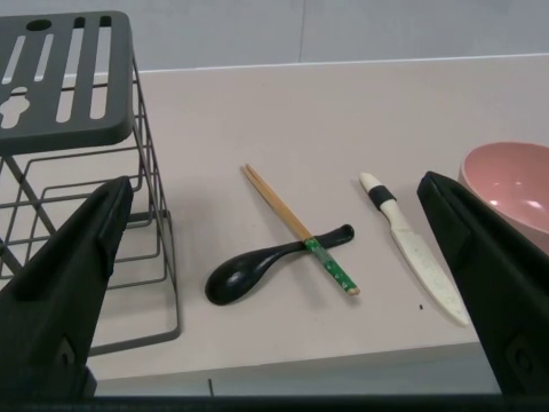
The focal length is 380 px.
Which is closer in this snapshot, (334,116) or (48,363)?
(48,363)

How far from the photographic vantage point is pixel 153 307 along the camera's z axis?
315 millimetres

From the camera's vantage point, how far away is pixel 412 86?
68.7cm

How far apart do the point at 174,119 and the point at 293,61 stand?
0.30 metres

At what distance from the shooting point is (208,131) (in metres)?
0.54

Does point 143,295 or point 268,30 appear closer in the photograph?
point 143,295

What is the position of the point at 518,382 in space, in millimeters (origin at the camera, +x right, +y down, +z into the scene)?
(54, 39, 85)

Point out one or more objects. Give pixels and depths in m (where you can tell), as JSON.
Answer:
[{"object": "chopsticks", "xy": [300, 229], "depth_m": 0.373}, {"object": "rack", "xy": [13, 79]}]

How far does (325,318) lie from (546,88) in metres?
0.67

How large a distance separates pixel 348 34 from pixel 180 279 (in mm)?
594

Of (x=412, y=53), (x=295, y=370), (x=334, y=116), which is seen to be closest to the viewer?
(x=295, y=370)

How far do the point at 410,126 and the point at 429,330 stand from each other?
350mm

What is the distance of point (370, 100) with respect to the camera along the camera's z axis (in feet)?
2.10

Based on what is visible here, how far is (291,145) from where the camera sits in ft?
1.71

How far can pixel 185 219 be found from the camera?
403 mm

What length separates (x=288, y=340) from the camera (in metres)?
0.30

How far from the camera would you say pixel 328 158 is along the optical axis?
0.50 metres

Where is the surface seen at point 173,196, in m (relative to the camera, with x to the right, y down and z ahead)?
(-0.119, -0.011, 0.429)
